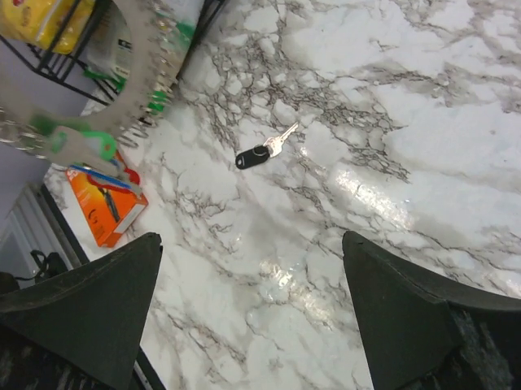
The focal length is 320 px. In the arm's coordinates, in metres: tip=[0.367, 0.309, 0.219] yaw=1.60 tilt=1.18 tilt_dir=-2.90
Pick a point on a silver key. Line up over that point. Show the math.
Silver key: pixel (273, 142)
Going straight down, the gripper lands at: (350, 259)
Gap right in the picture: about -0.081 m
Gap up in the picture: about 0.142 m
Picture right, in the arm's axes = (cos(yaw), sin(yaw)) = (cos(1.60), sin(1.60)) = (-0.029, 1.000)
Picture up, in the arm's axes = (-sin(yaw), cos(yaw)) = (-1.000, -0.029)
Move = gap right * picture right + gap up * picture up = -0.081 * (-0.029, 1.000) + 0.142 * (-1.000, -0.029) = (-0.140, -0.085) m
Target = tip + move = (0.367, 0.309) + (-0.140, -0.085) = (0.227, 0.224) m
Distance to move = sqrt((-0.140)^2 + (-0.085)^2) = 0.164 m
Lined up already (within 0.02 m)? 0.164 >= 0.02, so no
